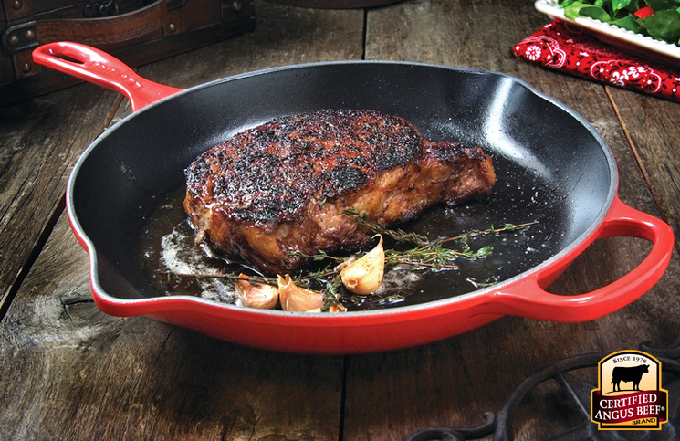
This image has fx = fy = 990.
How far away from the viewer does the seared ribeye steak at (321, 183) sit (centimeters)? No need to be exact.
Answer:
I'd say 49 cm.
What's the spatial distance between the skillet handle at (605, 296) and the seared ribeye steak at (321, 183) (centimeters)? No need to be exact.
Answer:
roughly 15 cm
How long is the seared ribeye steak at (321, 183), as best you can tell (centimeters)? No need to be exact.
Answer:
I make the seared ribeye steak at (321, 183) about 16 cm.
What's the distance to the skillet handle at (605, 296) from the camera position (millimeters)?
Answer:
It's 407 mm away.
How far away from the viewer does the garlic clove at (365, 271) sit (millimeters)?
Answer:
Roughly 462 mm.
